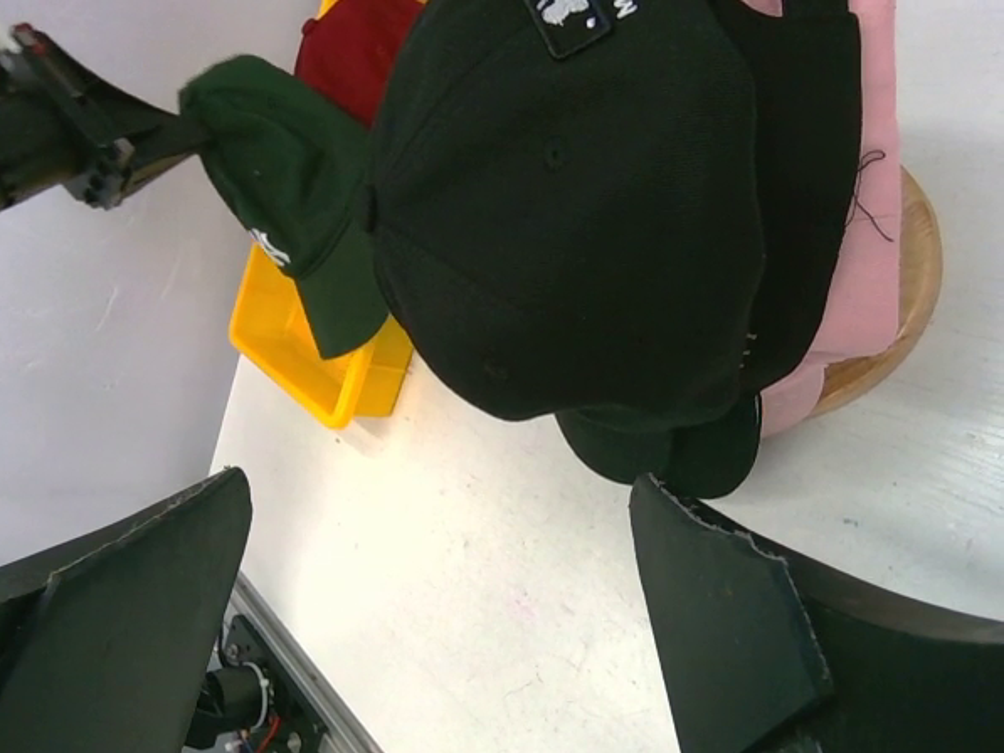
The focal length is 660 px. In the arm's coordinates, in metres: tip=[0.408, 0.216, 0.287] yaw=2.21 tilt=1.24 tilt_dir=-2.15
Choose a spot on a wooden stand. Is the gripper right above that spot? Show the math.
Wooden stand: at (848, 379)
Going straight down, the gripper lands at: (824, 524)
Offset right in the image ≈ 0.024 m
Offset up in the image ≈ 0.068 m
Image right, in the arm's axes = (cos(yaw), sin(yaw)) = (cos(2.21), sin(2.21)) = (-0.597, 0.803)
Image up, in the arm's axes = (-sin(yaw), cos(yaw)) = (-0.803, -0.597)
Move = offset right * image right + offset up * image up = 0.024 * (-0.597, 0.803) + 0.068 * (-0.803, -0.597) = (-0.069, -0.021) m
Target = tip + move = (0.408, 0.216) + (-0.069, -0.021) = (0.339, 0.195) m
Distance to move = sqrt((-0.069)^2 + (-0.021)^2) = 0.072 m
Lined up (within 0.02 m)? 0.072 >= 0.02, so no
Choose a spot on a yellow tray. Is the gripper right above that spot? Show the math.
Yellow tray: at (355, 385)
Going straight down, the gripper lands at: (824, 524)
Offset right in the image ≈ -0.324 m
Offset up in the image ≈ 0.116 m
Image right, in the arm's axes = (cos(yaw), sin(yaw)) = (cos(2.21), sin(2.21)) = (-0.597, 0.803)
Image up, in the arm's axes = (-sin(yaw), cos(yaw)) = (-0.803, -0.597)
Move = offset right * image right + offset up * image up = -0.324 * (-0.597, 0.803) + 0.116 * (-0.803, -0.597) = (0.100, -0.329) m
Target = tip + move = (0.408, 0.216) + (0.100, -0.329) = (0.508, -0.113) m
Distance to move = sqrt(0.100^2 + (-0.329)^2) = 0.344 m
Lined up (within 0.02 m)? 0.344 >= 0.02, so no
